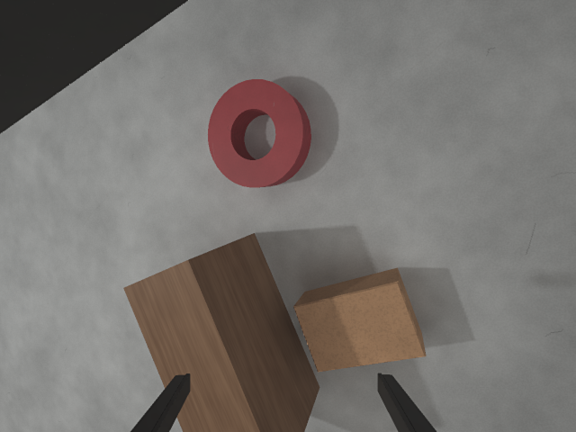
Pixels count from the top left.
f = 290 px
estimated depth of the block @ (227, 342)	148 mm
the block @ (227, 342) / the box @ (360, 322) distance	76 mm
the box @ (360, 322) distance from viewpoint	169 mm
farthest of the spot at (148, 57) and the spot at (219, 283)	The spot at (148, 57)
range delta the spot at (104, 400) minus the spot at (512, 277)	134 mm
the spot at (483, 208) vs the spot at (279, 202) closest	The spot at (483, 208)
